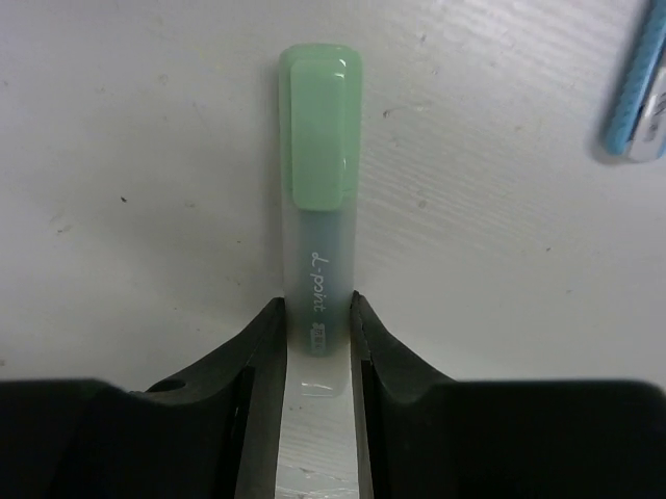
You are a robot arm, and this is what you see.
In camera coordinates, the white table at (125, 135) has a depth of 14 centimeters.
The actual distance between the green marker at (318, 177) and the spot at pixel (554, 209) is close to 9 centimeters.
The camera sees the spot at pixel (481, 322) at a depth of 17 centimeters.
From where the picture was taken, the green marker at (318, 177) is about 13 centimeters away.
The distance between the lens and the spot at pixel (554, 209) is 15 centimeters.
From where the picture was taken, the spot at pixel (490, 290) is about 16 centimeters away.
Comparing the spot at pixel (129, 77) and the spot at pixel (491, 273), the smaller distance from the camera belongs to the spot at pixel (129, 77).
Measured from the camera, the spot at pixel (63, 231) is 15 centimeters away.
